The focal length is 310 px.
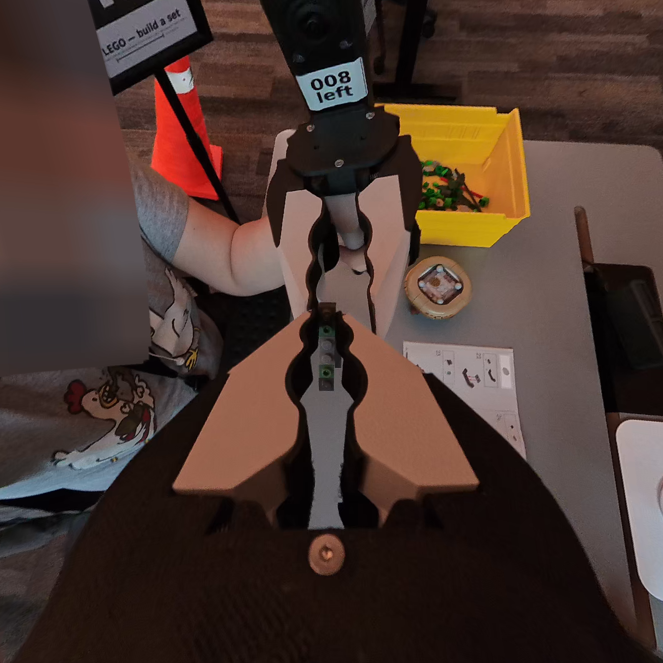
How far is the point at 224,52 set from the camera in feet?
5.871

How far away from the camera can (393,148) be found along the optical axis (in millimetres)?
191

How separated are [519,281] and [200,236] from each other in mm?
518

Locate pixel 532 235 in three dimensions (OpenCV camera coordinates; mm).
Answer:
(363, -171, 564)

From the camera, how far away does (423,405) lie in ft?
0.272

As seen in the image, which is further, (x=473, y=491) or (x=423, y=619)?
(x=473, y=491)

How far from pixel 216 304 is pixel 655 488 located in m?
0.786

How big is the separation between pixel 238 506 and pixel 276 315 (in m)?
0.459

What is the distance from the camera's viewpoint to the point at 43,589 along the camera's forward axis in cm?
101.0

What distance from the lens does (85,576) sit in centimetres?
5.0

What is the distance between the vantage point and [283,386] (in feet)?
0.295

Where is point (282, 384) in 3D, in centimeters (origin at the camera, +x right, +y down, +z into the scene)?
(-1.5, 1.6, 9.0)

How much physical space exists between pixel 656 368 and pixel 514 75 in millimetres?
1910

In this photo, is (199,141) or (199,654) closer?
(199,654)

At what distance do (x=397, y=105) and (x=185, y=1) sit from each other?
44.5 centimetres

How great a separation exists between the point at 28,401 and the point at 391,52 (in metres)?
2.234

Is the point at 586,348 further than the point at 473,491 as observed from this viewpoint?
Yes

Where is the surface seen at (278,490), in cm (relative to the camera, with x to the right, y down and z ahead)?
(-1.2, 3.7, 6.9)

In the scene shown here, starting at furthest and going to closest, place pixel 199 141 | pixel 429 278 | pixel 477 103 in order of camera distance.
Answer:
pixel 477 103
pixel 199 141
pixel 429 278

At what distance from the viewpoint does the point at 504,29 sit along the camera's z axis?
1.795m

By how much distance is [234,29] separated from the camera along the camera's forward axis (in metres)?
1.848

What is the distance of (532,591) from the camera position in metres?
0.045

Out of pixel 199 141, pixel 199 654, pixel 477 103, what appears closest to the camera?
pixel 199 654
